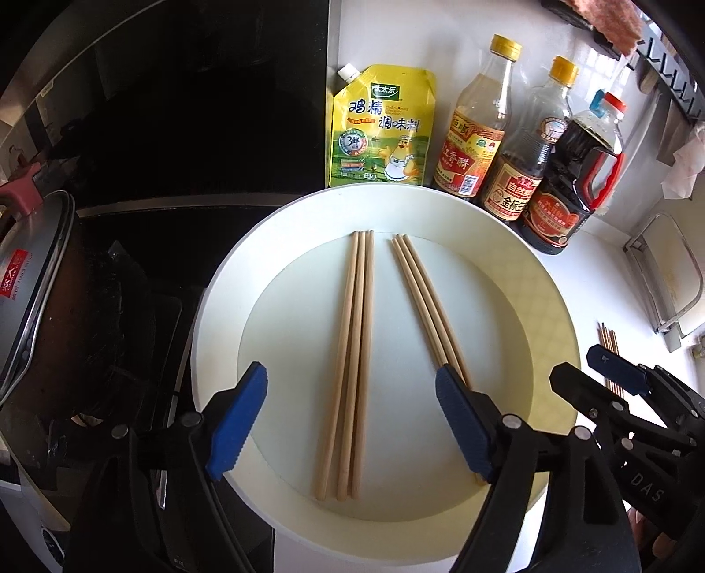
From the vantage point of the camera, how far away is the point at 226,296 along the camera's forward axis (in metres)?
0.181

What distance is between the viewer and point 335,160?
32.0cm

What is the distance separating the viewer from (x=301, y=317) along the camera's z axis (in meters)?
0.222

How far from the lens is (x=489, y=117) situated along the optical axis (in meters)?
0.218

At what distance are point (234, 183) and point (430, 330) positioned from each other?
0.953ft

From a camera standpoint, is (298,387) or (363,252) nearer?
(298,387)

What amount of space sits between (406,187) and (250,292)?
0.548 ft

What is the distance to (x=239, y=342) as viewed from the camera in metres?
0.206

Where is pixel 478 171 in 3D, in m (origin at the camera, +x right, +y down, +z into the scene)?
(0.151, -0.147, 0.271)

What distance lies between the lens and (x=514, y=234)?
0.215 m

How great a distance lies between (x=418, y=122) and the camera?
277mm

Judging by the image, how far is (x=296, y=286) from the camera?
0.773 feet

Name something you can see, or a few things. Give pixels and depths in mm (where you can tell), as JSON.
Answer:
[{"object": "yellow seasoning pouch", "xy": [381, 128], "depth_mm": 289}, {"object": "metal rack", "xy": [666, 273]}, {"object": "white plate", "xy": [229, 317], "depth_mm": 188}, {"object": "lid", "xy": [35, 286]}]

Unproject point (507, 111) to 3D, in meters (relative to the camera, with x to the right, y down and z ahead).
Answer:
(0.173, -0.204, 0.210)

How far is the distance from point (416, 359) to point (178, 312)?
23.1 centimetres

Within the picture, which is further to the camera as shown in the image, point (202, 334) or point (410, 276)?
point (410, 276)

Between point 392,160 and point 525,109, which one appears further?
point 392,160

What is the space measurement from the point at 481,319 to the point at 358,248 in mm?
136
